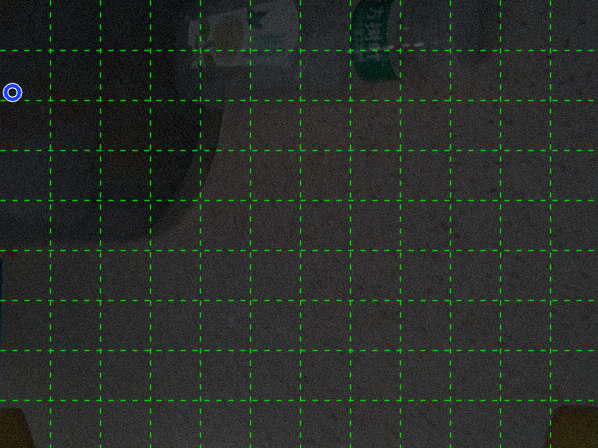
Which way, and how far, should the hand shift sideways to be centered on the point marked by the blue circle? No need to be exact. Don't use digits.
left by fourteen centimetres
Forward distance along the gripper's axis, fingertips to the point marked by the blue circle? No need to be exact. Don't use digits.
twenty centimetres
